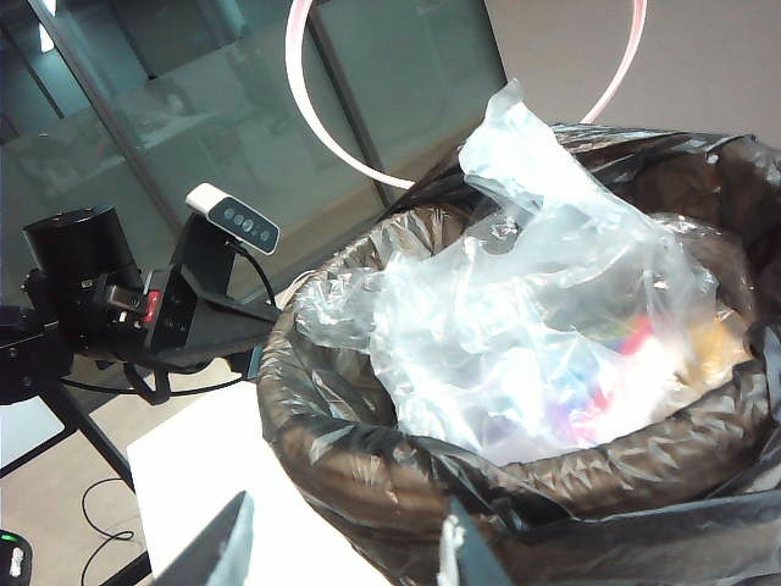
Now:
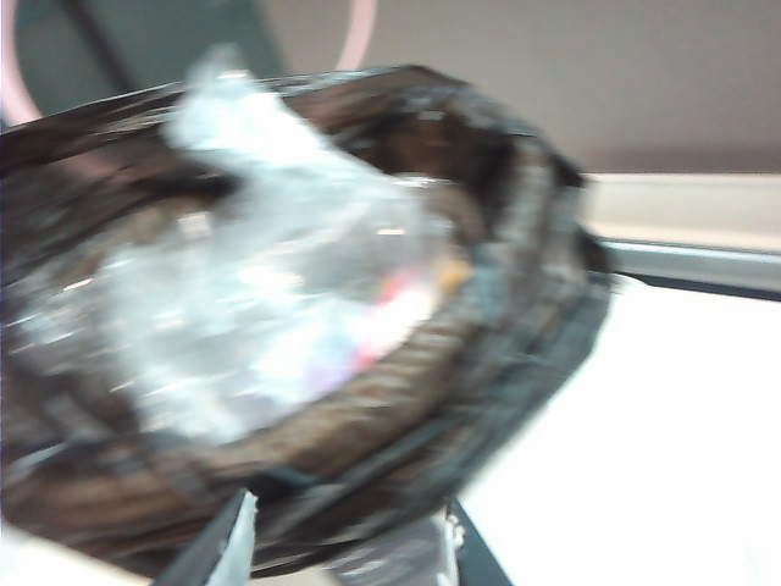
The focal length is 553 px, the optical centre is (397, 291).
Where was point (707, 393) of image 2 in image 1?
out of view
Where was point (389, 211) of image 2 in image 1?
[653, 261]
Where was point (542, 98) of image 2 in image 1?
out of view
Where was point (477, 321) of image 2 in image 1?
[762, 415]
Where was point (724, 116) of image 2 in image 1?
out of view
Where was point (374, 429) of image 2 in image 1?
[633, 497]
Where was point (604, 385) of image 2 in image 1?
out of view
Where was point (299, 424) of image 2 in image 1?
[560, 471]
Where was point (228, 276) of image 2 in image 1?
[486, 299]
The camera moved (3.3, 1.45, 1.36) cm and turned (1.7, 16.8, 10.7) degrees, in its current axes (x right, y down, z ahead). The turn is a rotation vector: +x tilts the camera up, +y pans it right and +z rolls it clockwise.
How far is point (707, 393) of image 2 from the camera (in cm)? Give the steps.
Same point in image 1: out of view, so can't triangulate
Estimated depth: about 39.6 cm
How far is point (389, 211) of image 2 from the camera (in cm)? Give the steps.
Same point in image 1: (653, 261)
Lens distortion: small
With the camera's turn undone = (653, 261) rotated by (-1.7, -16.8, -10.7) degrees = (468, 251)
Shift in x = 468 - 389 = 79 px
Pixels from centre = 468 - 397 = 71 px
Depth = (focal length * move right - pixels from centre * move ahead) / shift = (553 * 3.3 - 71 * 1.36) / 79 = (1824.9 - 96.56) / 79 = 1728.34 / 79 = 21.9 cm
